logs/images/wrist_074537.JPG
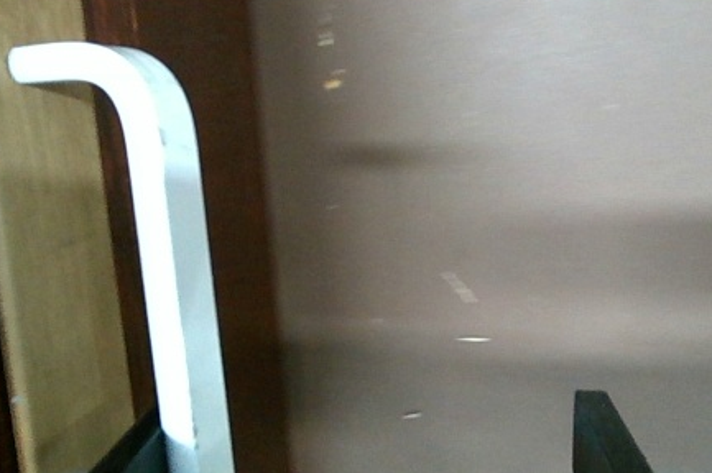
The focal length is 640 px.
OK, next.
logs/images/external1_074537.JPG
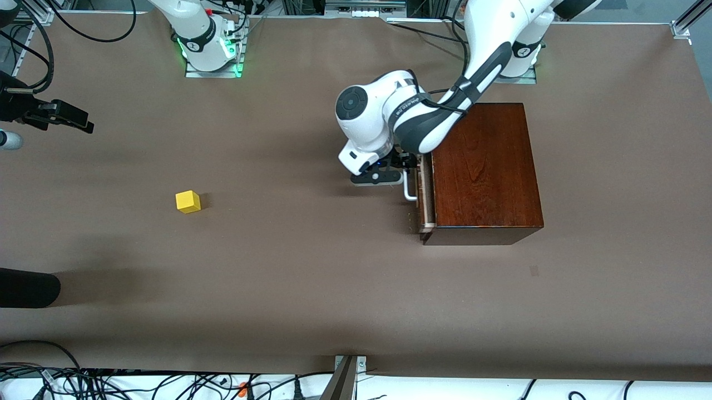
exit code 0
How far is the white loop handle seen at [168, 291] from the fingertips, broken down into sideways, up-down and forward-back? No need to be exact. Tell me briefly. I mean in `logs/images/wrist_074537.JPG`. Head 4 cm left, 4 cm up and 4 cm back.
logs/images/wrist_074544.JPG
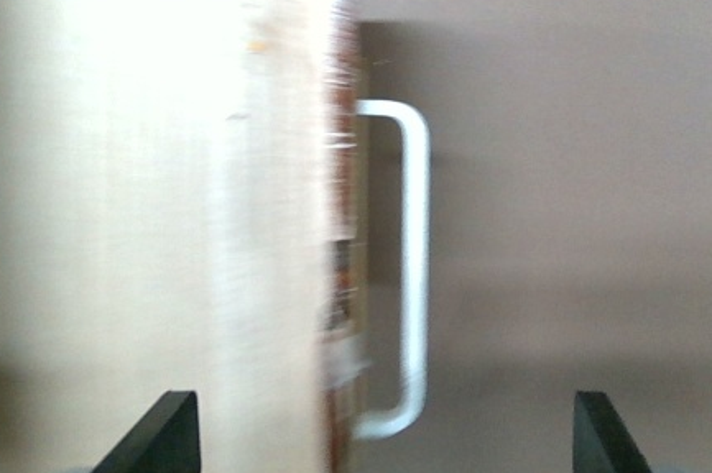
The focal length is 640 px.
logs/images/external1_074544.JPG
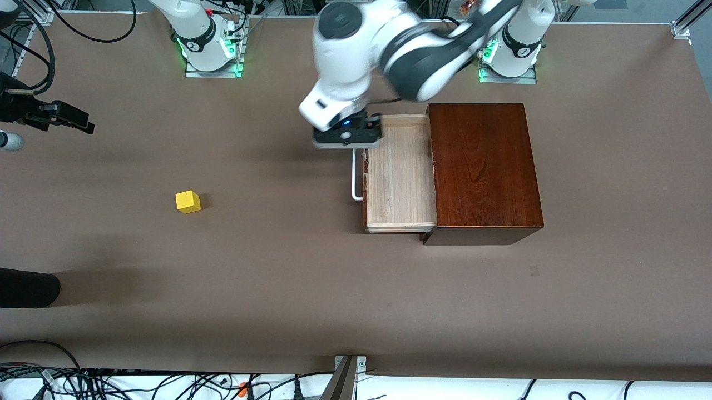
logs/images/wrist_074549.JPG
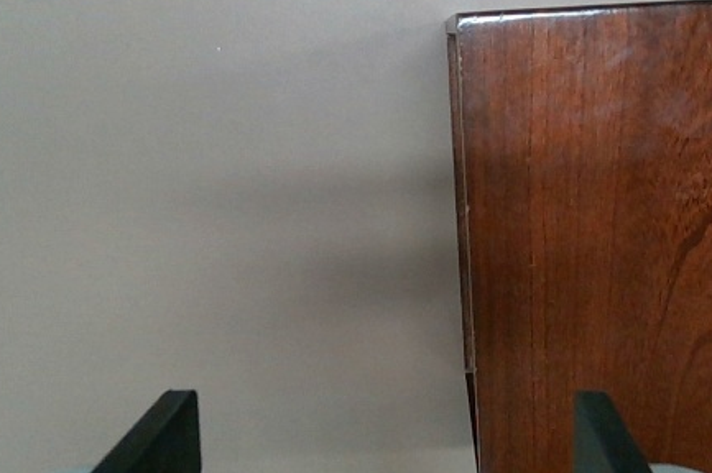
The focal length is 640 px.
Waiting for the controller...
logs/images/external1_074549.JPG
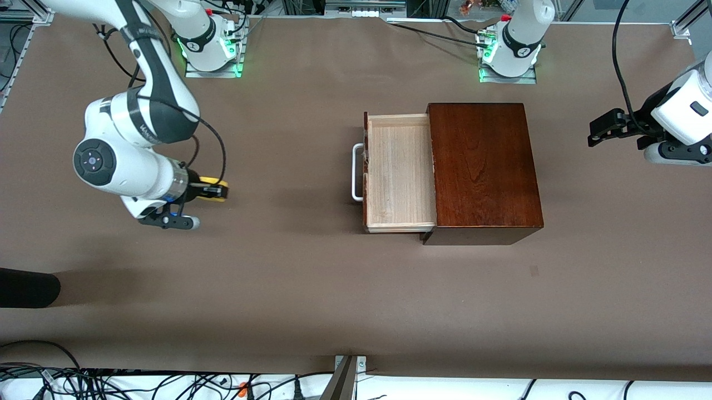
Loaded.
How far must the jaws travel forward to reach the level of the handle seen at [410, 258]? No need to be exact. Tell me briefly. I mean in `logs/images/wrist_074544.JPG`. 28 cm forward.
